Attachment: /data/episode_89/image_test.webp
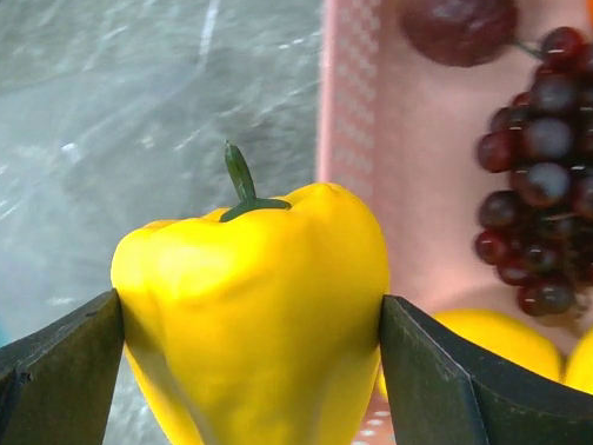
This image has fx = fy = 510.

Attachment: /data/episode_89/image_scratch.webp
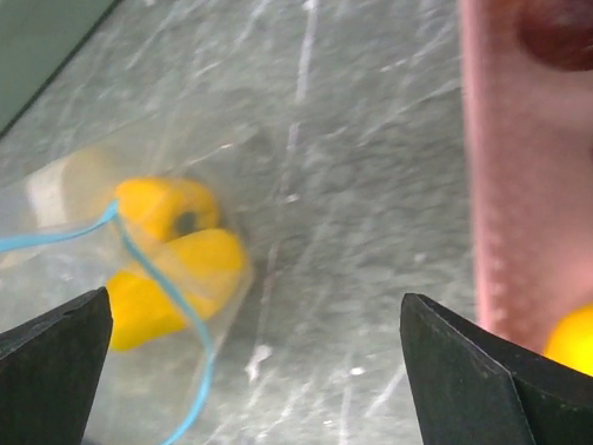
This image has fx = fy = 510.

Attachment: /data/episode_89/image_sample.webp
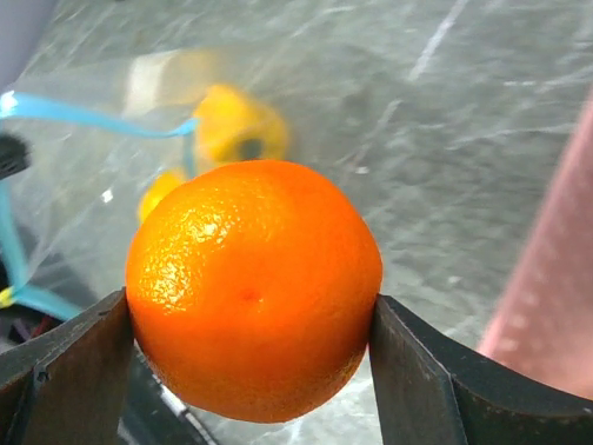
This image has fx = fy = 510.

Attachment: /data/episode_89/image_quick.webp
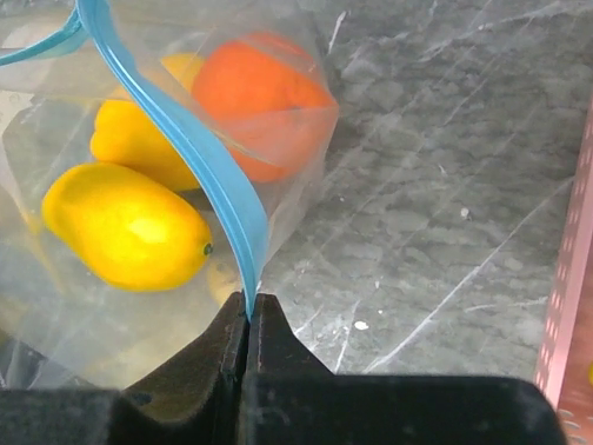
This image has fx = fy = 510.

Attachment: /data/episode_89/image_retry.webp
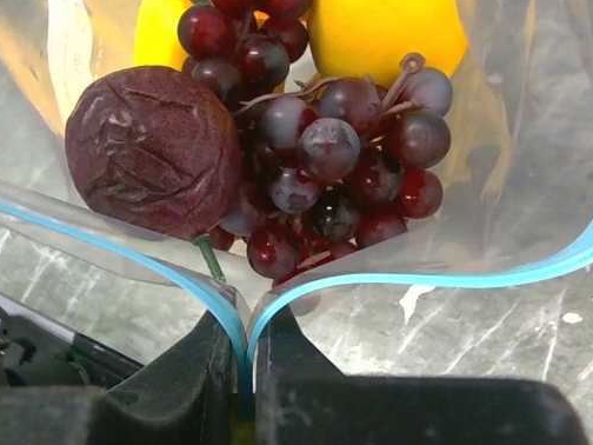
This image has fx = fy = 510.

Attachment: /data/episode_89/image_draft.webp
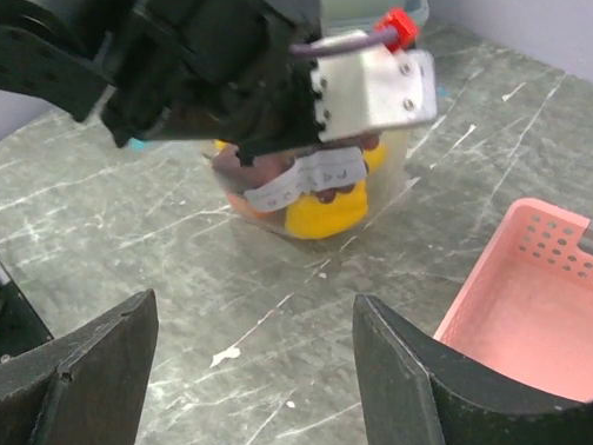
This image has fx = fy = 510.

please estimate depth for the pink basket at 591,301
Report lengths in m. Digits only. 0.506
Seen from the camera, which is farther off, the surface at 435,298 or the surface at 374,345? surface at 435,298
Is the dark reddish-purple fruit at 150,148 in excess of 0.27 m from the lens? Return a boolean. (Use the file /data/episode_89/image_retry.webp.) False
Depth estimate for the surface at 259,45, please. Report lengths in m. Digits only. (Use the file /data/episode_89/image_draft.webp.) 0.238
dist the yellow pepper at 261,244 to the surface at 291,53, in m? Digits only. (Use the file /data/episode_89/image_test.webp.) 0.286
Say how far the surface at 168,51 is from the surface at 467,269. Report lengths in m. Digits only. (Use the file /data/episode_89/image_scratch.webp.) 0.334
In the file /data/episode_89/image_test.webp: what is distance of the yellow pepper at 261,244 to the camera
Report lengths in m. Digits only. 0.113
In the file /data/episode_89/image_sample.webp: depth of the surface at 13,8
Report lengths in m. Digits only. 0.647
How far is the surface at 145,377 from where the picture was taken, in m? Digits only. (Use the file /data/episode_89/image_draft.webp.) 0.136
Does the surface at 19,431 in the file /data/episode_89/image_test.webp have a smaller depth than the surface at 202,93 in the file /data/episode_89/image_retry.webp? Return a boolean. True
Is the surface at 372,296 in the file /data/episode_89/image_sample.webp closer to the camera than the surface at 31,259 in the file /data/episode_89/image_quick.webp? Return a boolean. True
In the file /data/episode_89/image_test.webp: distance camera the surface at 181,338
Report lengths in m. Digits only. 0.115
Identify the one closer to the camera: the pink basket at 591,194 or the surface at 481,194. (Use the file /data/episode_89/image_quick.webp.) pink basket at 591,194
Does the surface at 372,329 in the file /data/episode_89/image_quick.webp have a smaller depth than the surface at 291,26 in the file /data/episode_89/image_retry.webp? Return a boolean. False
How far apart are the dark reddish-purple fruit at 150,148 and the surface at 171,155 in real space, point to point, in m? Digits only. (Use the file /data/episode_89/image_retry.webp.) 0.006
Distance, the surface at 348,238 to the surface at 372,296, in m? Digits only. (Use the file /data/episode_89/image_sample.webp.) 0.017
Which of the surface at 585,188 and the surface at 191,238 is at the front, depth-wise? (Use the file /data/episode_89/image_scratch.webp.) surface at 585,188
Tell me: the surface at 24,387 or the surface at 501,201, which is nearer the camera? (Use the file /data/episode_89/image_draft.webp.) surface at 24,387
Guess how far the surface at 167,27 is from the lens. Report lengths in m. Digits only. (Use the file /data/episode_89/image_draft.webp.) 0.239
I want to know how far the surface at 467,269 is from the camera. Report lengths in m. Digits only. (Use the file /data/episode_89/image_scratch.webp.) 0.351
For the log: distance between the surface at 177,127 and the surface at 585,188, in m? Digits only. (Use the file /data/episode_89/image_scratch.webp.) 0.331
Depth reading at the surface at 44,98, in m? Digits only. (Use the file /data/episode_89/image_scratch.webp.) 0.551
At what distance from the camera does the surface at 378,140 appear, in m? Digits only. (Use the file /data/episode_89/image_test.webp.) 0.326
